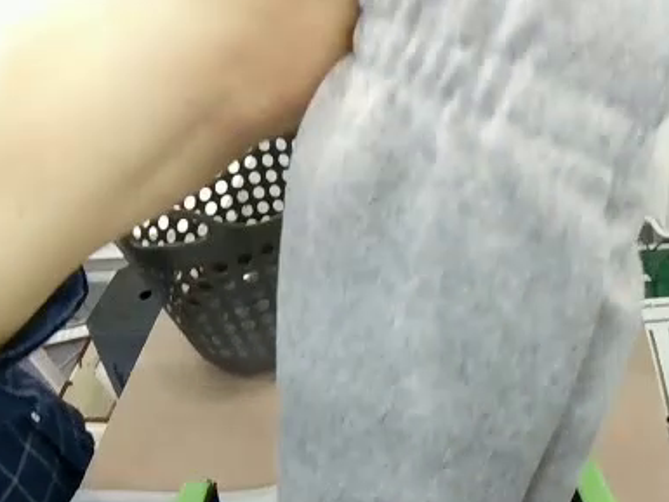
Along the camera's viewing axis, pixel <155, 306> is 1259 mm out.
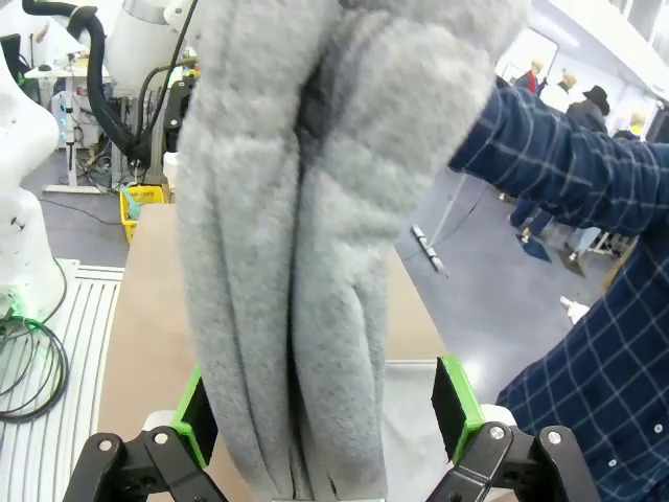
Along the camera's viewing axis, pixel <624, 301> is 400 mm out.
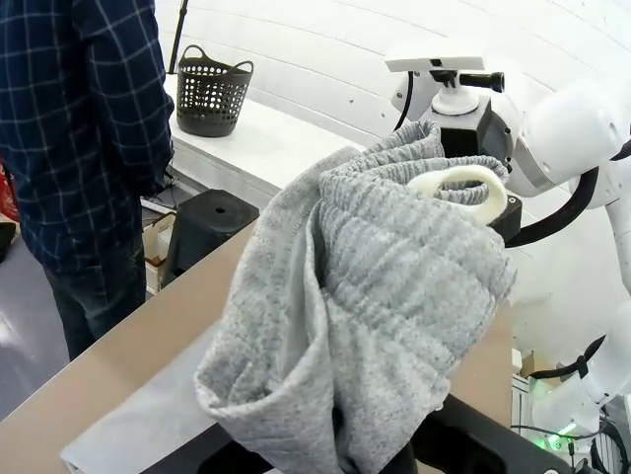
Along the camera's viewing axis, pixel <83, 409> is 315 mm out.
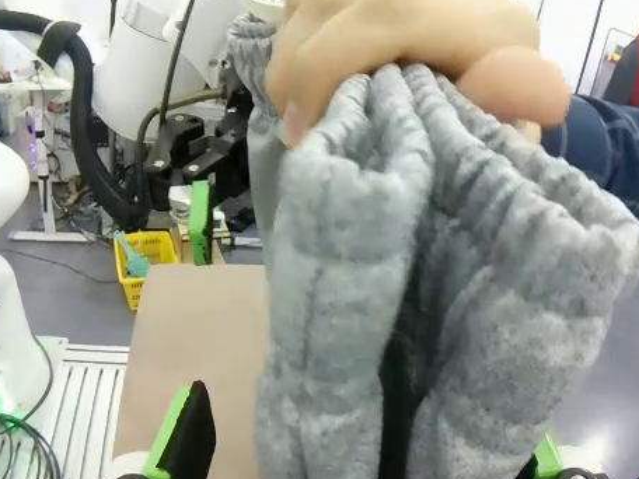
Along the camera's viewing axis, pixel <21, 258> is 2188 mm out.
